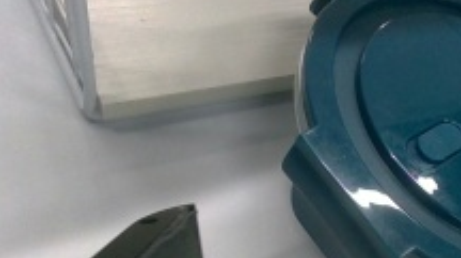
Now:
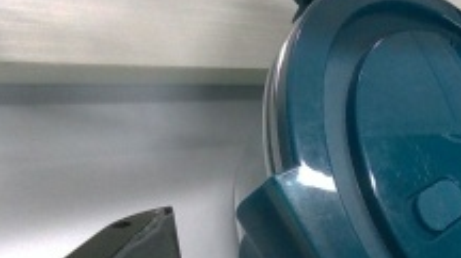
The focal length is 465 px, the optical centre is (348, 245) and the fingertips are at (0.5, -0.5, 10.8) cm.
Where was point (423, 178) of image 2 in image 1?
[424, 123]
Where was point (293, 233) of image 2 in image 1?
[318, 171]
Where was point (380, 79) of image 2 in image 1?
[383, 56]
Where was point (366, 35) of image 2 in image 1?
[371, 25]
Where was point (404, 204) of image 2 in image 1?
[406, 143]
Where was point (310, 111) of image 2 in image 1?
[323, 88]
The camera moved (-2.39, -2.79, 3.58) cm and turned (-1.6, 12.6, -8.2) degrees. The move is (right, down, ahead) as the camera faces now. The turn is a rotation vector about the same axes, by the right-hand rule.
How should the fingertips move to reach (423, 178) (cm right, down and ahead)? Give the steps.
In image 1: (424, 123)
Lens distortion: small
Corrected for the turn = (424, 123) rotated by (1.6, -12.6, 8.2) degrees = (339, 116)
Shift in x = 339 - 423 = -84 px
Pixels from centre = 339 - 348 = -9 px
Depth = (focal length * move right - pixels from centre * move ahead) / shift = (465 * (-2.39) - (-9) * 3.58) / (-84) = (-1111.35 - (-32.22)) / (-84) = -1079.13 / (-84) = 12.8 cm
Right of the camera = (x - centre x) * depth / focal length = (423 - 348) * 12.8 / 465 = 2.1 cm
Down from the camera = (y - centre y) * depth / focal length = (178 - 245) * 12.8 / 465 = -1.8 cm
From the fingertips = (right, down, depth) - fingertips = (2.1, -1.8, 12.8) - (0.5, -0.5, 10.8) = (1.6, -1.3, 2.0) cm
If I closed now, would that point be between the fingertips? no
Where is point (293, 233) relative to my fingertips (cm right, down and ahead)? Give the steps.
In image 1: (318, 171)
Lens distortion: small
Corrected for the turn = (318, 171) rotated by (1.6, -12.6, 8.2) degrees = (225, 143)
Shift in y = 143 - 233 = -90 px
Pixels from centre = 143 - 245 = -102 px
Depth = (focal length * move down - pixels from centre * move ahead) / shift = (465 * (-2.79) - (-102) * 3.58) / (-90) = (-1297.35 - (-365.16)) / (-90) = -932.19 / (-90) = 10.4 cm
Right of the camera = (x - centre x) * depth / focal length = (293 - 348) * 10.4 / 465 = -1.2 cm
Down from the camera = (y - centre y) * depth / focal length = (233 - 245) * 10.4 / 465 = -0.3 cm
From the fingertips = (right, down, depth) - fingertips = (-1.2, -0.3, 10.4) - (0.5, -0.5, 10.8) = (-1.7, 0.2, -0.4) cm
If I closed now, would that point be between the fingertips? yes
